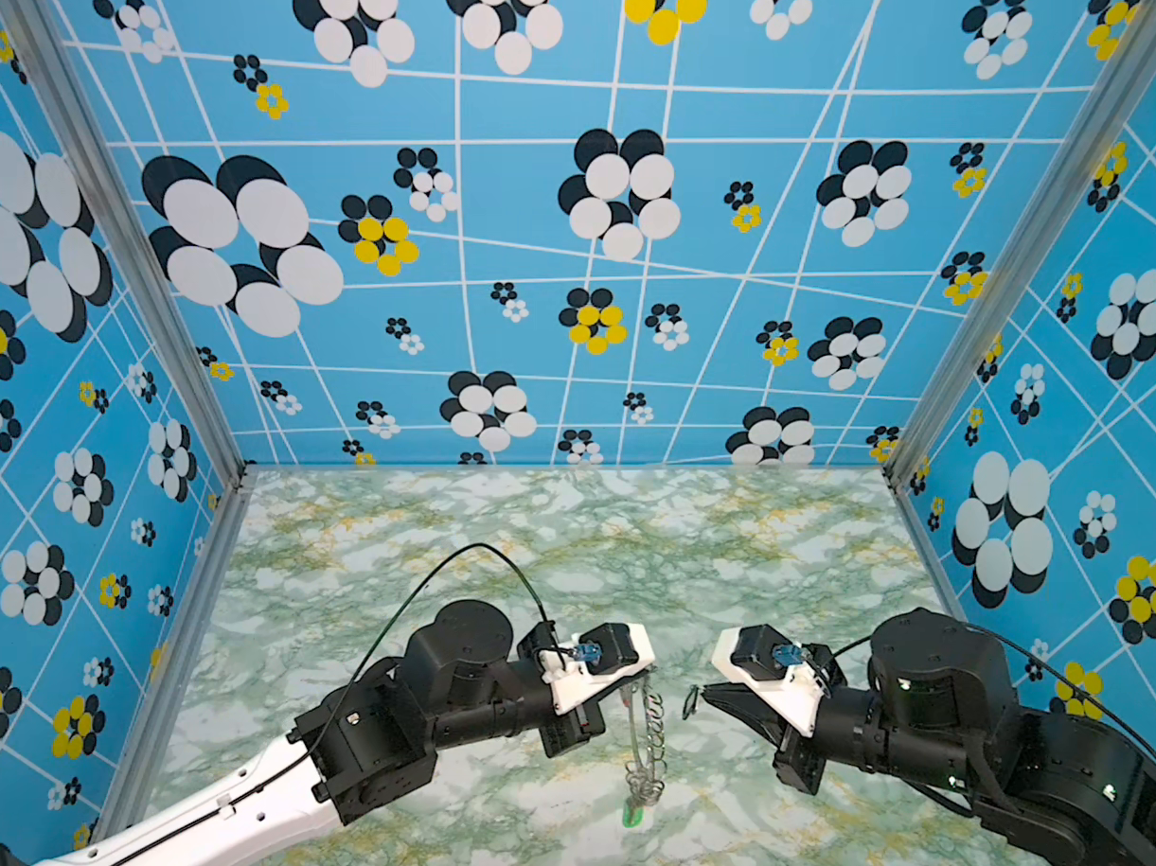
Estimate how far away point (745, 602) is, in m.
1.055
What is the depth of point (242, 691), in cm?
96.1
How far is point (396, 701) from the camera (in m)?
0.516
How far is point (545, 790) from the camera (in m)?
0.875
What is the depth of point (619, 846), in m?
0.831
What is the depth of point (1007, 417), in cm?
99.5
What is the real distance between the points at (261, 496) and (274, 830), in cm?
83.3
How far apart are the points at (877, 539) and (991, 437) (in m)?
0.216
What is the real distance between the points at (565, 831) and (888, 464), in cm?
86.5
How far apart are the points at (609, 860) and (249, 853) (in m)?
0.496
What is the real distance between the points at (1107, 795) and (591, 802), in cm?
56.3
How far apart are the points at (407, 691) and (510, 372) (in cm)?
72.9
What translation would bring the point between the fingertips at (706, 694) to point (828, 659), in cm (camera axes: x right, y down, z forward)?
8.0, -4.2, -6.0
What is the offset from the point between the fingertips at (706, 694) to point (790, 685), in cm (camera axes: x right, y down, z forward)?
2.5, -3.5, -12.5
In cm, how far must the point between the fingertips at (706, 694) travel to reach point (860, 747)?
14.0
